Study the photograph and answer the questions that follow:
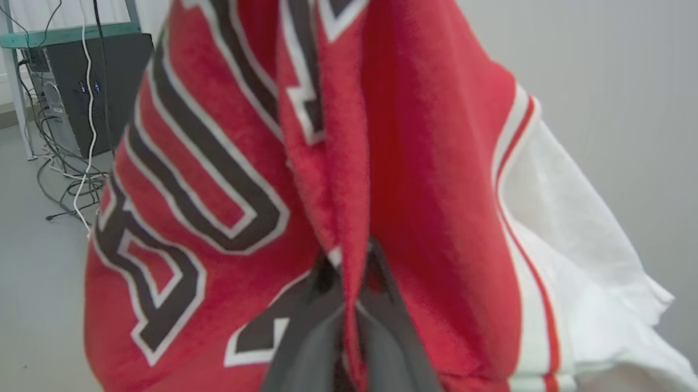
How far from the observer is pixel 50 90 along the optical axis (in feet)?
5.082

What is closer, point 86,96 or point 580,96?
point 580,96

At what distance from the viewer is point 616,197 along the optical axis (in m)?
0.523

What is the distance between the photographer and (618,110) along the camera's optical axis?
19.13 inches

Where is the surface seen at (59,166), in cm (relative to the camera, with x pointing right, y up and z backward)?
(-120.0, 12.1, -162.3)

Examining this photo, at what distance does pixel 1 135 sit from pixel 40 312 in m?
1.841

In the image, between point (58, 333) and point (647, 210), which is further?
point (58, 333)

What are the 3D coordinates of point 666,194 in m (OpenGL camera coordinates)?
(0.413, 0.003, -0.494)

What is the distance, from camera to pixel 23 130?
5.728ft

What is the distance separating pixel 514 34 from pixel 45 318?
1.059 m

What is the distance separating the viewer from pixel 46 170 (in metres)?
1.603

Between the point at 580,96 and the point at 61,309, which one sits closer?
the point at 580,96

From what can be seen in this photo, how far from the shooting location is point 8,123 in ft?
7.341

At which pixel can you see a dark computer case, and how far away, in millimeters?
[80,92], 1578 millimeters

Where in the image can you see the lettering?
(274, 338)

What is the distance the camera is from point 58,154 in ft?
5.557

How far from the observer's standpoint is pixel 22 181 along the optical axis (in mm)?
1537

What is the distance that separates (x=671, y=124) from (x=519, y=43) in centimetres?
20.9

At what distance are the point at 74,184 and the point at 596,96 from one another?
1645mm
